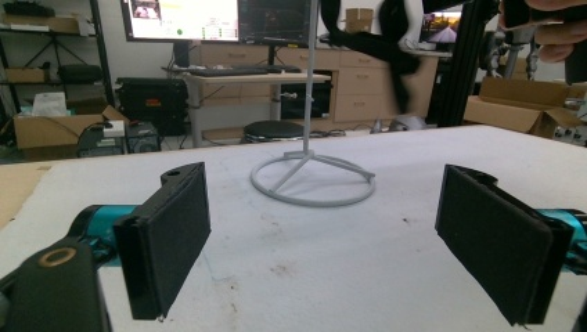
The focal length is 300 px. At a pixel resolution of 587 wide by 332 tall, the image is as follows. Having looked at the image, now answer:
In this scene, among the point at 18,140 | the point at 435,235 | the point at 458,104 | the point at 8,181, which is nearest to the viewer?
the point at 435,235

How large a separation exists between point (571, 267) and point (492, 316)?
0.14 metres

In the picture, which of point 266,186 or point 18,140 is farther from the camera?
point 18,140

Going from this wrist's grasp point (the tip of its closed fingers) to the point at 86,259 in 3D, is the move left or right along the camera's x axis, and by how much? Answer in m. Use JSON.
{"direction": "left", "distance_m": 0.049}

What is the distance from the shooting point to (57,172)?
336 mm

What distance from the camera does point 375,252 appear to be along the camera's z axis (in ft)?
0.74

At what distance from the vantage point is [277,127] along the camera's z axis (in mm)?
1457

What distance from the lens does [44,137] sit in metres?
2.01

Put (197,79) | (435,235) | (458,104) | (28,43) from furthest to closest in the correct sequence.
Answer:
1. (28,43)
2. (458,104)
3. (197,79)
4. (435,235)

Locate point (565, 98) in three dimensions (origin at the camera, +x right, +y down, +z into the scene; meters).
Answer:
(1.290, -0.320, 1.416)

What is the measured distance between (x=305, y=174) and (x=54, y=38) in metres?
3.16

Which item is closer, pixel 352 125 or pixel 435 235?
pixel 435 235

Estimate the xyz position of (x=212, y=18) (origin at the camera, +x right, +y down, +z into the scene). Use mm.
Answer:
(-447, -813, 1646)

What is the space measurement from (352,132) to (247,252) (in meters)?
2.50

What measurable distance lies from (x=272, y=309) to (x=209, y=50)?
2.54 metres

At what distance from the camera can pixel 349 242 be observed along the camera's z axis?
0.24 m

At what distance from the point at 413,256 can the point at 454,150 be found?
329 millimetres

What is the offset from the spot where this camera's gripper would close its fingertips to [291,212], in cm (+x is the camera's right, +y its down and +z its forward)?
(-1.2, 3.5, 16.3)

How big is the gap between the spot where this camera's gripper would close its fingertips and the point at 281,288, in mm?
103

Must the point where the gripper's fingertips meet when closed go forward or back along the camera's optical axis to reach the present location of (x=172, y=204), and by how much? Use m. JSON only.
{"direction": "back", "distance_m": 0.040}

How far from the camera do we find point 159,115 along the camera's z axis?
2525 millimetres

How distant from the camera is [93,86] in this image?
2.54 metres

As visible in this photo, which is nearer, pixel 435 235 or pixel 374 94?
pixel 435 235

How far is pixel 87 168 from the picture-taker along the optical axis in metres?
0.35

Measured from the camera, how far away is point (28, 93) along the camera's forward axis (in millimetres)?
2428

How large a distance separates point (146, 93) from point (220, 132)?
0.91 m

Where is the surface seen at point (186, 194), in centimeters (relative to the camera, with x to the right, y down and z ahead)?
(-2.9, 0.7, 8.0)
